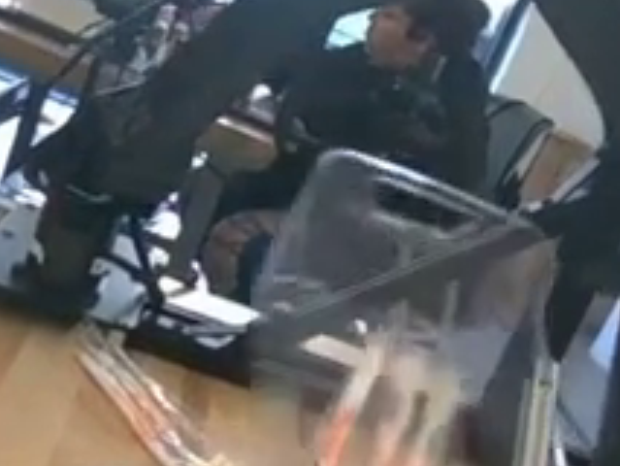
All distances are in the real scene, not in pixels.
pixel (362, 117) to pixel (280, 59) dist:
1.52 m
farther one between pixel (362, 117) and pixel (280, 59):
pixel (362, 117)
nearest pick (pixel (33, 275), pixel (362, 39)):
pixel (33, 275)
